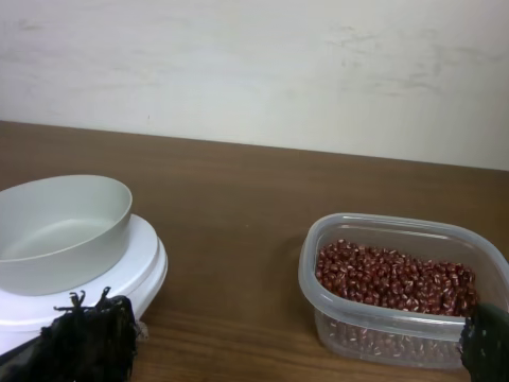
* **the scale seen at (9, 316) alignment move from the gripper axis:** 212 millimetres to the left and 112 millimetres down
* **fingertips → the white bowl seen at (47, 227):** 324 millimetres
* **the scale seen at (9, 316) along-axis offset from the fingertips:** 111 millimetres
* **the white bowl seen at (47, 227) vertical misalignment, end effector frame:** 91 millimetres down
